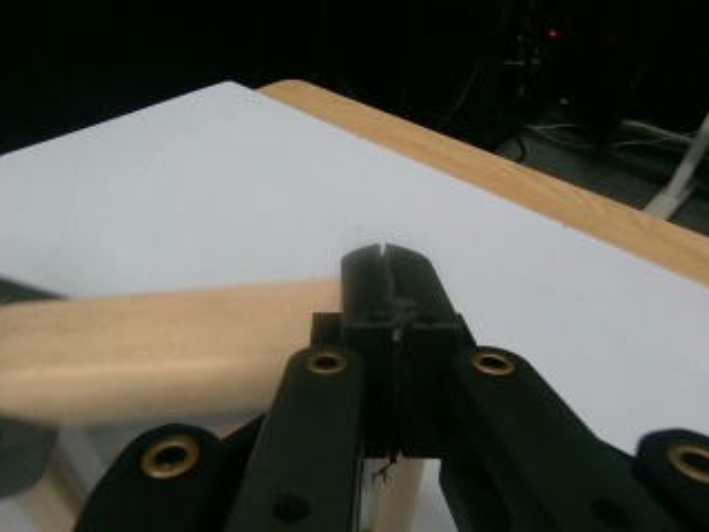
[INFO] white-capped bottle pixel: No white-capped bottle in this image
